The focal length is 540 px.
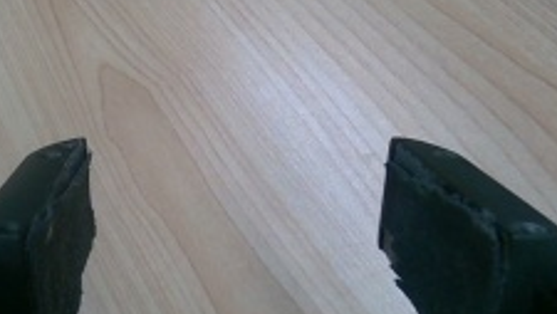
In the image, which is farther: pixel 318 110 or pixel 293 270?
pixel 318 110

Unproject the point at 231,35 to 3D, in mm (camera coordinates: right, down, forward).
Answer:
(-19, -49, 215)

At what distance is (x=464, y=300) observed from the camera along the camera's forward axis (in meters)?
0.082

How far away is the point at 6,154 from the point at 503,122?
0.181 m

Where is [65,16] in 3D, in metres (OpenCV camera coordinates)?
(-0.094, -0.062, 0.225)

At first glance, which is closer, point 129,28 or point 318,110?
point 318,110

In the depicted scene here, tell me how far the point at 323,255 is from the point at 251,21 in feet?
0.323

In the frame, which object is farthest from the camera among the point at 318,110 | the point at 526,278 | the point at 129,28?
the point at 129,28

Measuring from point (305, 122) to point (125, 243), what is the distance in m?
0.077

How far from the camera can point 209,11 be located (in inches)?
8.68

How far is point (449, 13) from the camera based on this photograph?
212 millimetres

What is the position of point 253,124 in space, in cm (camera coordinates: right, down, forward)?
(-1.0, -1.2, 19.8)

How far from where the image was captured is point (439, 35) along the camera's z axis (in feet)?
0.684

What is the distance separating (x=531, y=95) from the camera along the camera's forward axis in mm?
197

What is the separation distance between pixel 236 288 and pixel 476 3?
138 mm

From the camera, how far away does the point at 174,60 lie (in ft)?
0.694

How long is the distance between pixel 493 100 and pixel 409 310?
0.258 feet

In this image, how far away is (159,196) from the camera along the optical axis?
0.188 metres

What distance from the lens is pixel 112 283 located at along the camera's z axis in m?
0.176

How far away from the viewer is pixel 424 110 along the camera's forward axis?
0.197 m

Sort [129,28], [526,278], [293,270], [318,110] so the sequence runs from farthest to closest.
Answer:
[129,28] → [318,110] → [293,270] → [526,278]

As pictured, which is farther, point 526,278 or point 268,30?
point 268,30

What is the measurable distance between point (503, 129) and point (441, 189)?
0.384 feet
